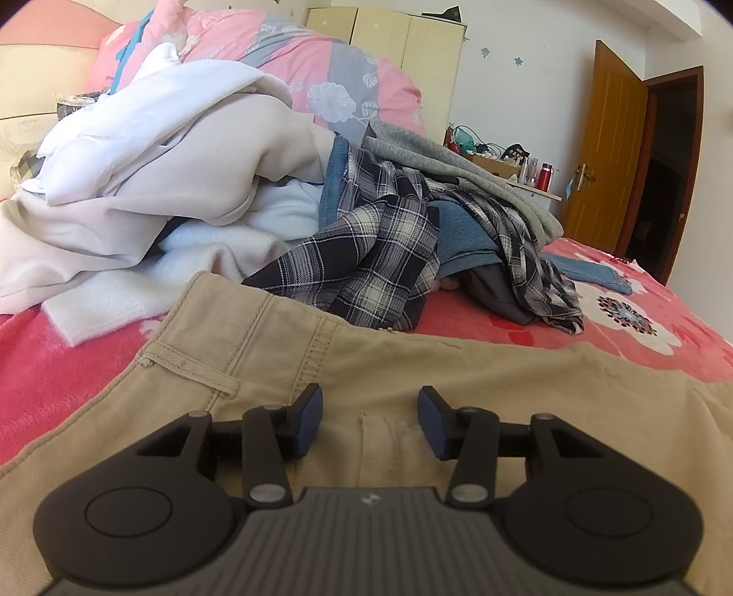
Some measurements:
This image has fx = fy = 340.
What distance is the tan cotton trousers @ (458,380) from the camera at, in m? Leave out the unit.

0.165

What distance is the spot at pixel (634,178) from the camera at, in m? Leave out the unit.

2.067

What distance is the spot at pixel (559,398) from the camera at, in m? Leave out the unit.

0.164

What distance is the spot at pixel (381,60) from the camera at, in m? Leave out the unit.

0.786

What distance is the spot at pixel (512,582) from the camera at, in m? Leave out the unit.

0.037

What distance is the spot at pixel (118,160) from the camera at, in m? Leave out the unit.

0.204

